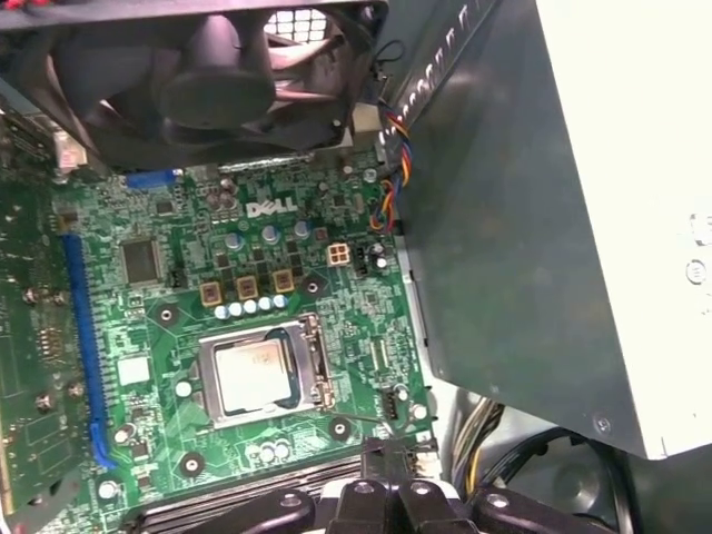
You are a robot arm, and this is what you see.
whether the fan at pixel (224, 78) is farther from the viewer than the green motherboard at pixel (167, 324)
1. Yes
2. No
2.
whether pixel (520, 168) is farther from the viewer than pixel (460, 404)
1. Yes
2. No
2.
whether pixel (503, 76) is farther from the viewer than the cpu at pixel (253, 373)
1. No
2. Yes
1.
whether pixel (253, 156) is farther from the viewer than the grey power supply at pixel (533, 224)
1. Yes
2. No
1.
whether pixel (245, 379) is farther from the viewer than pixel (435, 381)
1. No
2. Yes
1.
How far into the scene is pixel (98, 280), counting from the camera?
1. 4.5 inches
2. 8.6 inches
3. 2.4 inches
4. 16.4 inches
2.
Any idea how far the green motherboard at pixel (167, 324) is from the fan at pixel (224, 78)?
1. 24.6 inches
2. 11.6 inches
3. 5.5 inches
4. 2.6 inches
3.
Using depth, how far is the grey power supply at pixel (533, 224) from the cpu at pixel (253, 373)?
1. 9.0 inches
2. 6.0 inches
2.
